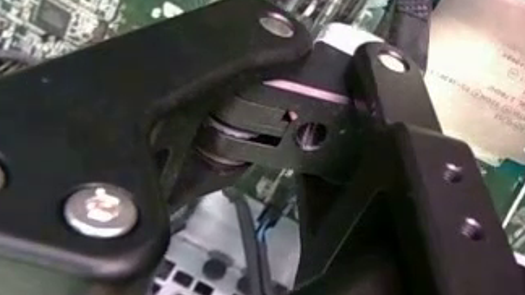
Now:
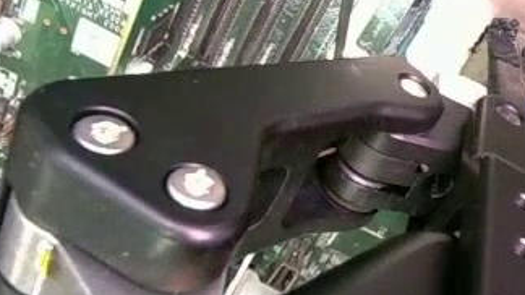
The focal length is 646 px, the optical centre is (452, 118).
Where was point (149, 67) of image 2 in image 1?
out of view
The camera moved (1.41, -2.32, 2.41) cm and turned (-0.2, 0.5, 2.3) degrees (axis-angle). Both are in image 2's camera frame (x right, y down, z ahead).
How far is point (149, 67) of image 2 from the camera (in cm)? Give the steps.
In image 1: out of view, so can't triangulate
Depth by eye ~ 16.6 cm
